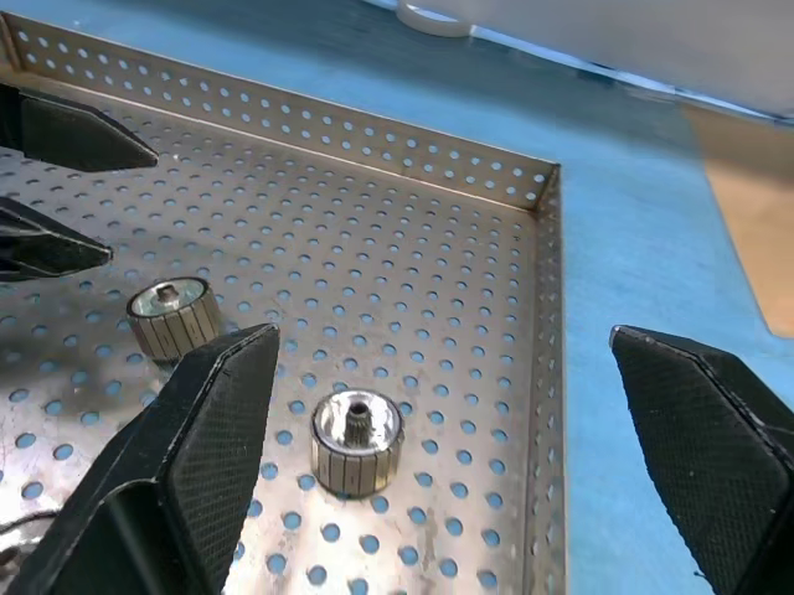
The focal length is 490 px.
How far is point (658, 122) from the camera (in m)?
0.492
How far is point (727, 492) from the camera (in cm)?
6.7
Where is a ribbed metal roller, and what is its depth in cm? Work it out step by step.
Location: (175, 315)
Edge pixels: (137, 336), (213, 298)
Apparent size = √((213 − 137)² + (336 − 298)²) = 85 px
True size ≈ 3.3 cm
Distance = focal length × true size / apparent size = 490 × 3.3 / 85 = 19.0 cm
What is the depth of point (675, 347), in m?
0.082
